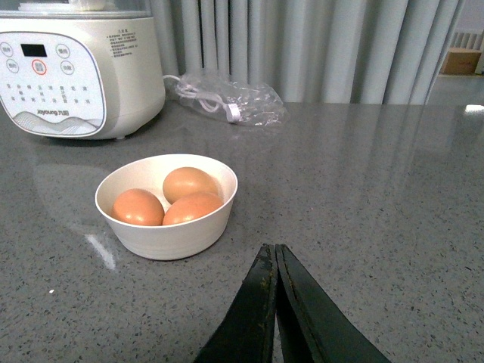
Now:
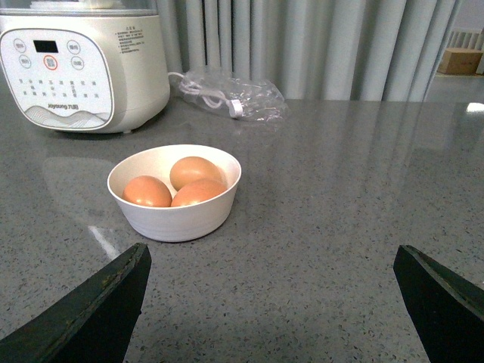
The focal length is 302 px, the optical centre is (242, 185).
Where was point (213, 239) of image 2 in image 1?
[208, 256]
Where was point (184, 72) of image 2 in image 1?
[180, 75]
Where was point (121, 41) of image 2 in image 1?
[113, 44]
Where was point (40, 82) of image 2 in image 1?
[28, 87]
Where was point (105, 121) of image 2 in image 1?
[97, 127]
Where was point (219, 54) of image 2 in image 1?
[216, 57]
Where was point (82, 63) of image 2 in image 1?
[71, 68]
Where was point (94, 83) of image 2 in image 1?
[84, 88]
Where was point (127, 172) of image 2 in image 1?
[116, 185]
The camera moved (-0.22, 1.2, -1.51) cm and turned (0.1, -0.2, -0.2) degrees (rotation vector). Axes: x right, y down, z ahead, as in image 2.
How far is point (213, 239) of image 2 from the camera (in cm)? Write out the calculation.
In image 1: (208, 256)
Lens distortion: small
Without the rotation = (208, 256) rotated by (-0.1, 0.2, 0.2) degrees = (209, 256)
Shift in y = 256 - 239 = 17 px
Pixels from centre = 256 - 185 = 71 px
Depth = (focal length * move down - pixels from centre * move ahead) / shift = (302 * 1.2 - 71 * (-1.51)) / 17 = (362.4 - (-107.21)) / 17 = 469.61 / 17 = 27.6 cm
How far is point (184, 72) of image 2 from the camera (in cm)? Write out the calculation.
In image 1: (180, 75)
Lens distortion: small
Without the rotation = (180, 75) rotated by (-0.1, 0.2, 0.2) degrees = (182, 75)
Shift in y = 75 - 72 = 3 px, too small to triangulate
Estimated depth: about 67.5 cm
